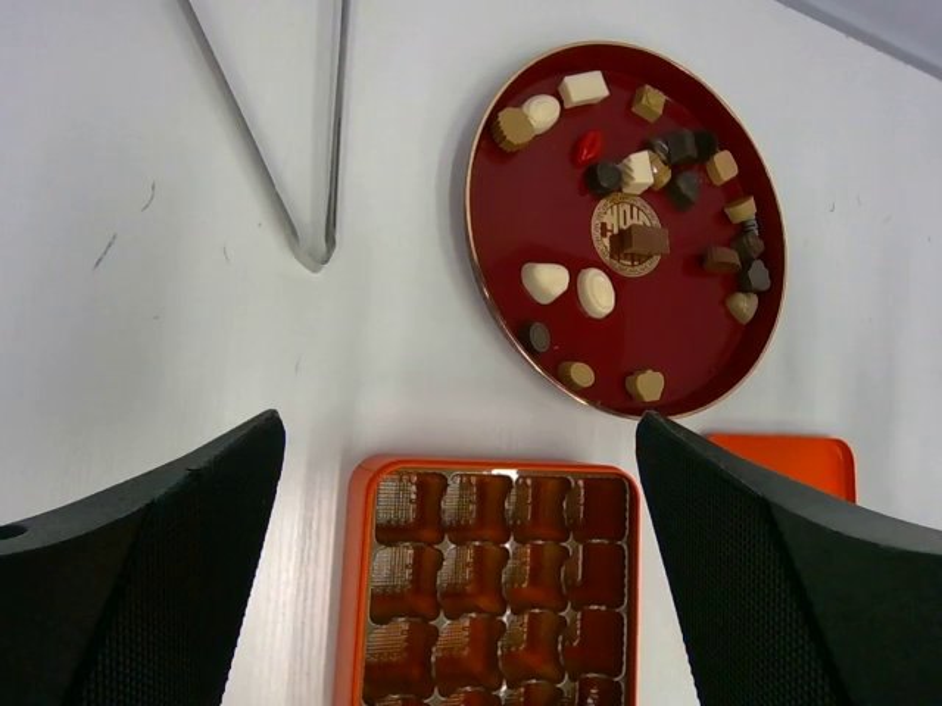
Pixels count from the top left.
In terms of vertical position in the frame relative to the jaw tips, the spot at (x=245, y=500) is further down.
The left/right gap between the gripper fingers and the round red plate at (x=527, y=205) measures 48 millimetres right.
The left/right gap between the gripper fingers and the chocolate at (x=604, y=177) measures 109 millimetres right.
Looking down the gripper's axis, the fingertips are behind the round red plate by 285 millimetres.
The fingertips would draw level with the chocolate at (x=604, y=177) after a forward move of 312 millimetres.
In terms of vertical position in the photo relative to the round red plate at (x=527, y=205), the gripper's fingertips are further down.
